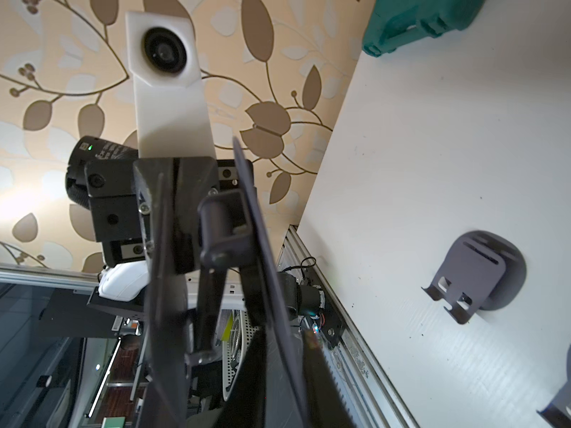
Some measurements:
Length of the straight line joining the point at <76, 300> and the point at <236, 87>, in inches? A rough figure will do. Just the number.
34
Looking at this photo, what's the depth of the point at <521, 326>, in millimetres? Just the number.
248
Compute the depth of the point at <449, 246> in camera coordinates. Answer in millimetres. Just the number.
331
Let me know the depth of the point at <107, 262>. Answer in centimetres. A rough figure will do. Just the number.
17
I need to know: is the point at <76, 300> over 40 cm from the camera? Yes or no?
yes
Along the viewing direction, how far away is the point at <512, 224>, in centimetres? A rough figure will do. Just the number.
27
